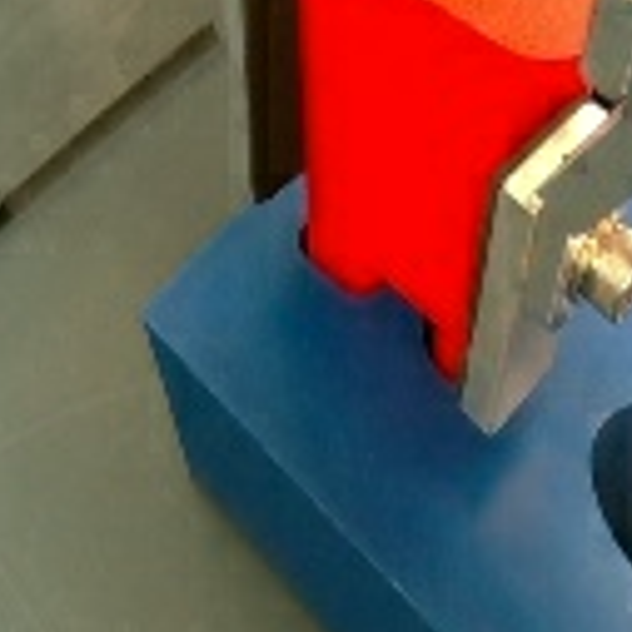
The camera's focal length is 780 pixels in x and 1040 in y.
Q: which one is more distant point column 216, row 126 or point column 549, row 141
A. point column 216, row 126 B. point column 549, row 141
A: A
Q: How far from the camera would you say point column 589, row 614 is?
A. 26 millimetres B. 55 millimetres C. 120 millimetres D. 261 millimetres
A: C
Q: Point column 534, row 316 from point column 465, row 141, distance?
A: 24 millimetres.
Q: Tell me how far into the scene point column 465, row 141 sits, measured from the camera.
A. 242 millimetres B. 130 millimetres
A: B
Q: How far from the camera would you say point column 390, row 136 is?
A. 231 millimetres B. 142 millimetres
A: B
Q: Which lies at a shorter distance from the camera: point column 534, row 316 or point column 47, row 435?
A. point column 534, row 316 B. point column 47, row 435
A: A
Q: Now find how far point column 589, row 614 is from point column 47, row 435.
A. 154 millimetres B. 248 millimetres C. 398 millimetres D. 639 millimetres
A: A
